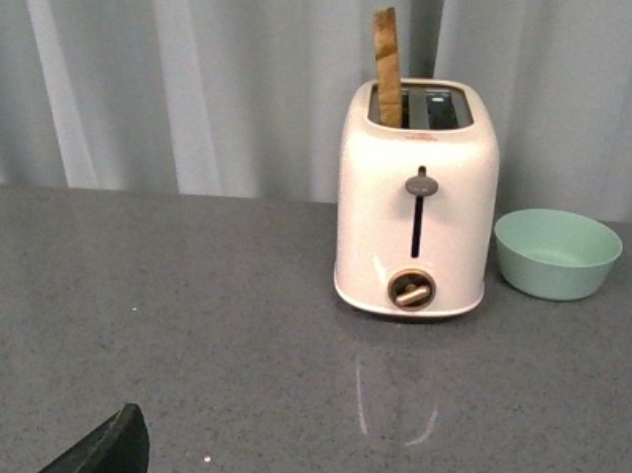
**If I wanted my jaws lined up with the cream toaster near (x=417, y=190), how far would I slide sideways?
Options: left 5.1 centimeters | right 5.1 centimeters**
right 5.1 centimeters

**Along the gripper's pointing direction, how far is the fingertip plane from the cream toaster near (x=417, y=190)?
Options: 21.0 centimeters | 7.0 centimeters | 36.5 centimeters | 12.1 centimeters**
36.5 centimeters

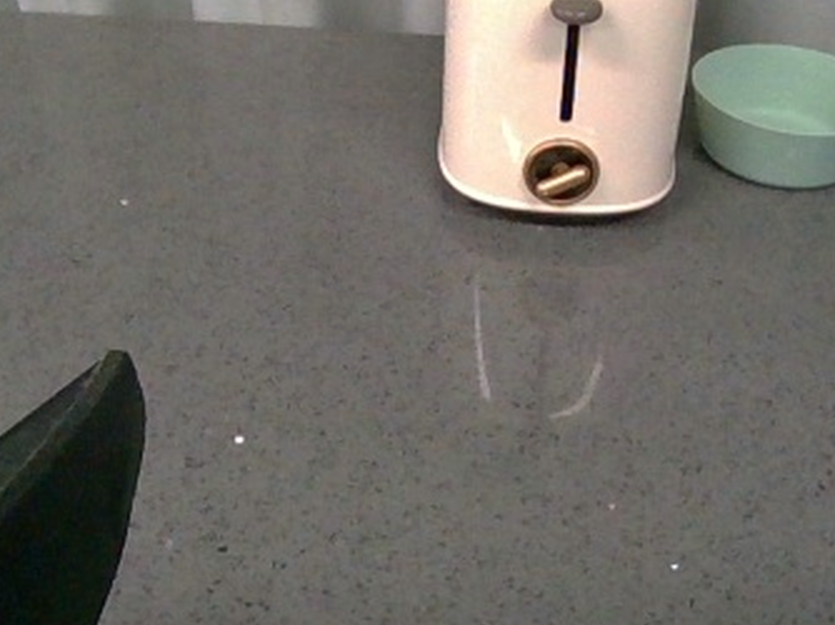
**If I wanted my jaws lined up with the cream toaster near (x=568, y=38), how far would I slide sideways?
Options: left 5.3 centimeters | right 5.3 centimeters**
right 5.3 centimeters

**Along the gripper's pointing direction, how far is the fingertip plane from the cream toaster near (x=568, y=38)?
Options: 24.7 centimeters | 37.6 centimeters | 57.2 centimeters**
37.6 centimeters

